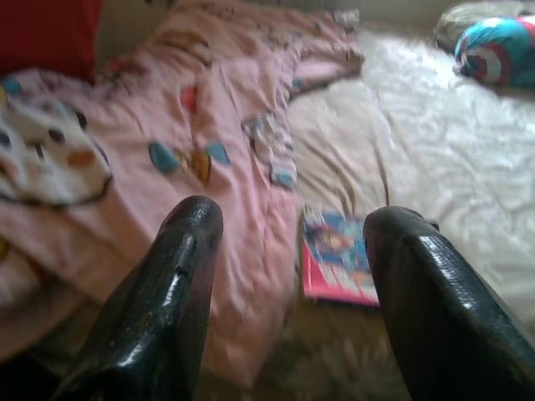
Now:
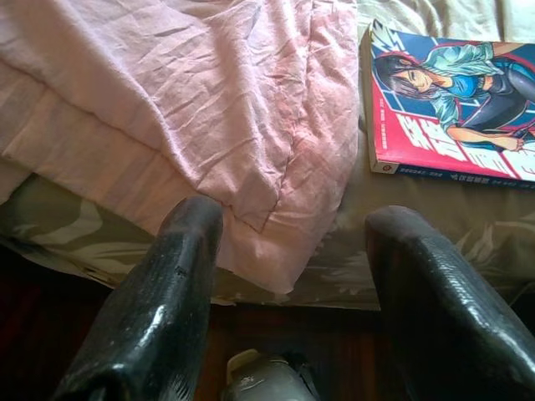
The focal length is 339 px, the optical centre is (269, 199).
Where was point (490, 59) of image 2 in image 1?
hidden
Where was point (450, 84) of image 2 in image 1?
[353, 246]
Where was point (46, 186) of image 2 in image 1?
[95, 309]
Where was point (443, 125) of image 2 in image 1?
[347, 272]
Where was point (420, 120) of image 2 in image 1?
[333, 268]
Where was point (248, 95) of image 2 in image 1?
[227, 254]
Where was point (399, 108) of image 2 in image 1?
[320, 260]
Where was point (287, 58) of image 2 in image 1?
[252, 230]
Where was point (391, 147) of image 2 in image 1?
[314, 286]
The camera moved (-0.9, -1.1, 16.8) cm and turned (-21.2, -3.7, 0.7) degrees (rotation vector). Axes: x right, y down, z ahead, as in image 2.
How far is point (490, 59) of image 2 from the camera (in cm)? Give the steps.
Match in image 1: hidden, so can't triangulate
Depth by eye ≈ 30.8 cm
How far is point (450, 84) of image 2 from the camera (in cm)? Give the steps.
Match in image 1: (353, 246)
Lens distortion: small
Corrected for the turn = (353, 246) rotated by (21.2, 3.7, -0.7) degrees = (378, 117)
Parallax in x = 378 - 450 = -72 px
Pixels from centre = 378 - 269 = 109 px
Depth = (focal length · move right - pixels from centre · move ahead) / parallax = (339 · (-0.9) - 109 · 16.8) / (-72) = (-305.1 - 1831.2) / (-72) = -2136.3 / (-72) = 29.7 cm
